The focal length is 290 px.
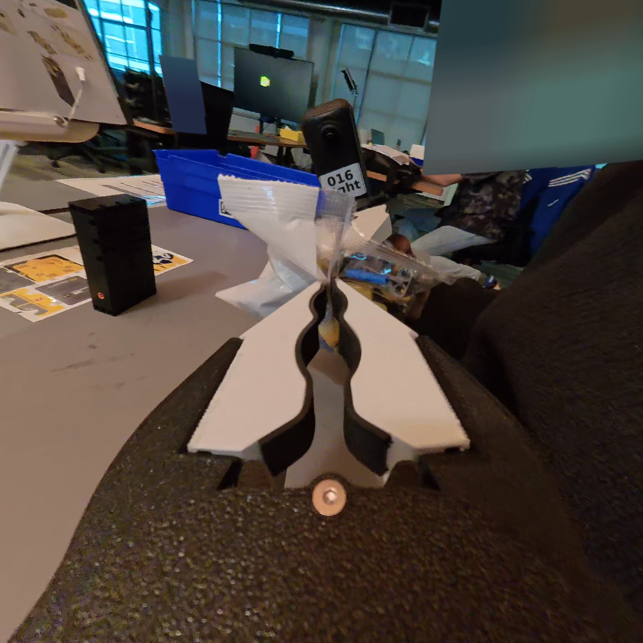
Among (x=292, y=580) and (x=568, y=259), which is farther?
(x=568, y=259)

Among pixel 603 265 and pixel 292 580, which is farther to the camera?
pixel 603 265

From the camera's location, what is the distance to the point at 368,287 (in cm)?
14.7

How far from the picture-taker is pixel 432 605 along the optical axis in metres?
0.042

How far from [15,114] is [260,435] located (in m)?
0.455

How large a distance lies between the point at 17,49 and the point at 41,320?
30.2 cm

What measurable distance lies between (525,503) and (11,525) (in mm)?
226

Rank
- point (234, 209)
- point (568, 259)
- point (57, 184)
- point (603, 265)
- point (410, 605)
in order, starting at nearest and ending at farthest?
point (410, 605), point (234, 209), point (603, 265), point (568, 259), point (57, 184)

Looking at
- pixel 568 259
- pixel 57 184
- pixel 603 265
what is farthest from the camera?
pixel 57 184

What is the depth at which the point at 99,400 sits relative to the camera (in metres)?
0.220

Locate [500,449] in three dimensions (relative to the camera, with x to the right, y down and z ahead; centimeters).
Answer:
(3.9, 2.7, 6.4)

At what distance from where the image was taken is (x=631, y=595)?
0.115m

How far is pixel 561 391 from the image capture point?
0.169 m

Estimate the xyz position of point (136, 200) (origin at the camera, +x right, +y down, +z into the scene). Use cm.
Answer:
(-17.1, -11.4, 27.6)

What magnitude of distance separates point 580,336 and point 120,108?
0.606 m

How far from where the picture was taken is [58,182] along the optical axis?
597 mm

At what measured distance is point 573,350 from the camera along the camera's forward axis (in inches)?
6.79

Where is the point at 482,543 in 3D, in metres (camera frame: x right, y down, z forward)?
(0.026, 0.035, 0.047)

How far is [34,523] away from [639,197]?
1.311ft

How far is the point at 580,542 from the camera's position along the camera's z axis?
13.5cm

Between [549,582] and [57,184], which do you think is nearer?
[549,582]

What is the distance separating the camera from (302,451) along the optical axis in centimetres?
7.8

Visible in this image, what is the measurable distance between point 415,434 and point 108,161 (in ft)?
15.092
